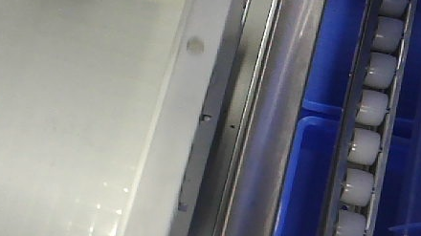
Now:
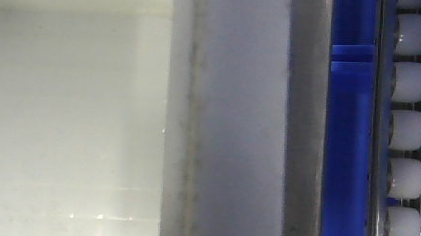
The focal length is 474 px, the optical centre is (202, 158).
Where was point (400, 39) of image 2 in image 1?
[371, 72]
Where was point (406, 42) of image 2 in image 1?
[375, 75]
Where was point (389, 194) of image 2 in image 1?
[342, 197]
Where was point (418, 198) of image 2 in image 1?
[366, 205]
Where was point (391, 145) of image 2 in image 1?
[350, 156]
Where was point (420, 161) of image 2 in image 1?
[372, 175]
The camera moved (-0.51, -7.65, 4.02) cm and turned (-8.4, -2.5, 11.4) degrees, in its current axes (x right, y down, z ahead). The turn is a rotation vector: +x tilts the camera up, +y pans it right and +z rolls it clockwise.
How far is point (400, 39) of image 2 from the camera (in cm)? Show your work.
In image 1: (371, 72)
Lens distortion: small
Corrected for the turn = (371, 72) rotated by (8.4, 2.5, -11.4) degrees = (374, -40)
Shift in y = -40 - 39 = -79 px
Pixels from centre = -40 - 158 = -198 px
Depth = (focal length * move down - pixels from centre * move ahead) / shift = (474 * (-7.65) - (-198) * 4.02) / (-79) = (-3626.1 - (-795.96)) / (-79) = -2830.14 / (-79) = 35.8 cm
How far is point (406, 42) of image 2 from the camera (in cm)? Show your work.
In image 1: (375, 75)
Lens distortion: small
Corrected for the turn = (375, 75) rotated by (8.4, 2.5, -11.4) degrees = (379, -38)
Shift in y = -38 - 42 = -80 px
Pixels from centre = -38 - 158 = -196 px
Depth = (focal length * move down - pixels from centre * move ahead) / shift = (474 * (-7.65) - (-196) * 4.02) / (-80) = (-3626.1 - (-787.92)) / (-80) = -2838.18 / (-80) = 35.5 cm
